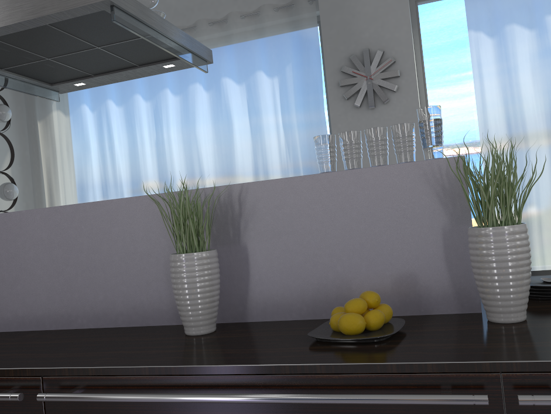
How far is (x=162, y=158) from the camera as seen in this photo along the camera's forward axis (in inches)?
200

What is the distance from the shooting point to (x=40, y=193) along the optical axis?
5557mm

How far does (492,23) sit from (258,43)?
2.01m

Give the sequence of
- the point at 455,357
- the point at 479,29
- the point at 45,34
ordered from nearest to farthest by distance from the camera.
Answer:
the point at 455,357
the point at 45,34
the point at 479,29

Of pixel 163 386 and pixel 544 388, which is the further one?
pixel 163 386

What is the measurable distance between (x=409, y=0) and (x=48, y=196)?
4039mm

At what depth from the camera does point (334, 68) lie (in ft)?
14.7

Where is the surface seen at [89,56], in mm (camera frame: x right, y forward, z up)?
(-895, 2507, 722)

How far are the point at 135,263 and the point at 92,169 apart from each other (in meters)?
3.88

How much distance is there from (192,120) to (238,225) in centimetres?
351

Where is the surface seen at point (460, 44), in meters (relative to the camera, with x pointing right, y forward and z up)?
(1.58, 4.43, 1.39)

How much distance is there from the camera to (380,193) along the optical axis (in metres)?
1.54

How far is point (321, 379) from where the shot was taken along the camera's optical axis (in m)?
1.12

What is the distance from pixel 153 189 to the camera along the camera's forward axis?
5.11 metres

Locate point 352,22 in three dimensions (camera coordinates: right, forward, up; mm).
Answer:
(661, 4433, 1574)

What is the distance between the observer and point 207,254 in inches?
60.7

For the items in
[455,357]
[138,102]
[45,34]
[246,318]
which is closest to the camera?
[455,357]

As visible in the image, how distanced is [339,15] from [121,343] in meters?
3.72

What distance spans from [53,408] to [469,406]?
1006 millimetres

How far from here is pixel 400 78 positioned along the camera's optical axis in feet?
14.2

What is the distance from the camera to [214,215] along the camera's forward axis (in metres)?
1.71

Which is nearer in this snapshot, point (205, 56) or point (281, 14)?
point (205, 56)

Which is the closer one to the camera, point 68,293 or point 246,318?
point 246,318
